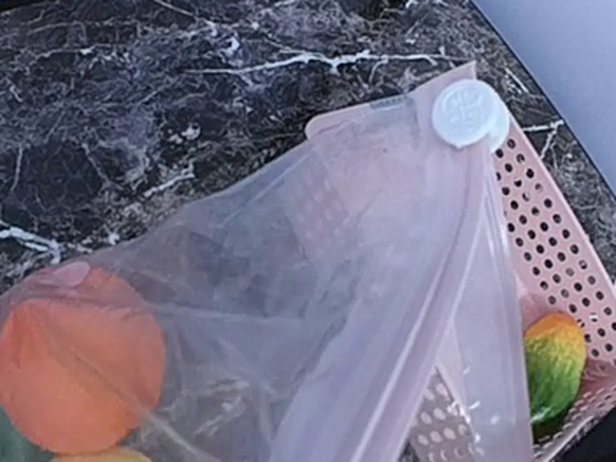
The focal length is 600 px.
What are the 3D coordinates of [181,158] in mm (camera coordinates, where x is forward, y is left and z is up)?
(437, 93, 54)

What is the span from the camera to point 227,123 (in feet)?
1.535

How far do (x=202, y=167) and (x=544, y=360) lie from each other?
0.302 meters

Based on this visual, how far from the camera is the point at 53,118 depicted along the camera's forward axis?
15.99 inches

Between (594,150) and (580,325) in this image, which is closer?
(580,325)

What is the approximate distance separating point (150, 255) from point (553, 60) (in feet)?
1.975

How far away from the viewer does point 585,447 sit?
12.6 centimetres

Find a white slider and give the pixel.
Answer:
(469, 113)

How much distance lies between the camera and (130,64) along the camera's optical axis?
455 millimetres

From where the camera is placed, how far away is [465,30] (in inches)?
26.62

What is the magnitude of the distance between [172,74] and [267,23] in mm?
121

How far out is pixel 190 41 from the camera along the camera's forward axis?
49.0 centimetres

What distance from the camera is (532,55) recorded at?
75.2 centimetres

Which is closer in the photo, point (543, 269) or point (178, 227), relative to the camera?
point (178, 227)

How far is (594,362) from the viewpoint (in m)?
0.486

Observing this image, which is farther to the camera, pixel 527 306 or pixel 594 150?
pixel 594 150

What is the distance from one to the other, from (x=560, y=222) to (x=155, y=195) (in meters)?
0.329

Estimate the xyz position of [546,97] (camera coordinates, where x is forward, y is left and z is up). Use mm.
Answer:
(691, -293, 166)

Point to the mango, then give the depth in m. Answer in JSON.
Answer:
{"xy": [548, 362], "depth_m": 0.439}
